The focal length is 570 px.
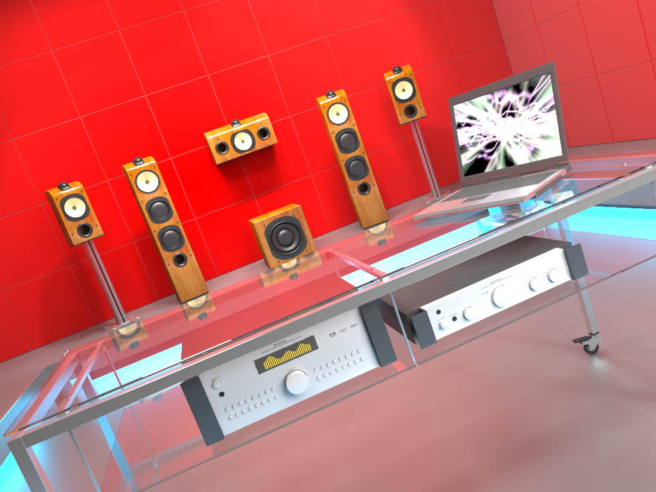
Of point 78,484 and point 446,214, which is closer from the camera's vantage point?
point 446,214

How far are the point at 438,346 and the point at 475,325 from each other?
11 cm

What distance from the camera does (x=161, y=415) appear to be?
4.72ft

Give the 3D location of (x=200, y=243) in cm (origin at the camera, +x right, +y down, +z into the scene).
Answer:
(-102, -2, 452)

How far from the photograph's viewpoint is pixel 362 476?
1.73m

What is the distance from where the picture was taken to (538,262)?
1.29m

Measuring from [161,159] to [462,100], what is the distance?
3.18 meters

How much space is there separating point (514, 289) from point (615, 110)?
334cm

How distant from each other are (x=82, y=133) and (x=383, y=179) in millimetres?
2387

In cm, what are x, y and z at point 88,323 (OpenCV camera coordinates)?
(-185, 60, 438)

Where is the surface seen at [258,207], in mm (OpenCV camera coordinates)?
(-562, -313, 4592)

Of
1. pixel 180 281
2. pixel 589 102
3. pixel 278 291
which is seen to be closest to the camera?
pixel 278 291

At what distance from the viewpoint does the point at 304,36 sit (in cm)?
454

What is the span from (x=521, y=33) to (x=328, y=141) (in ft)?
5.95

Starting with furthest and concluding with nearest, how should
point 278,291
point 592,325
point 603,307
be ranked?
point 603,307, point 592,325, point 278,291

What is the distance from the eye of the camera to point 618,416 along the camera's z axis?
1.58 m

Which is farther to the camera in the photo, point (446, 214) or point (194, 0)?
point (194, 0)

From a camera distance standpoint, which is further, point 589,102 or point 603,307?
point 589,102

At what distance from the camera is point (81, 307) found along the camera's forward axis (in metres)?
4.36

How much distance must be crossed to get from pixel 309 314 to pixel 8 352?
3984 millimetres

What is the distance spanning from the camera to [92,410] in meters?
1.05

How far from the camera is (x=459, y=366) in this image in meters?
2.19

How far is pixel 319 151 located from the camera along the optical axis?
4.66 meters
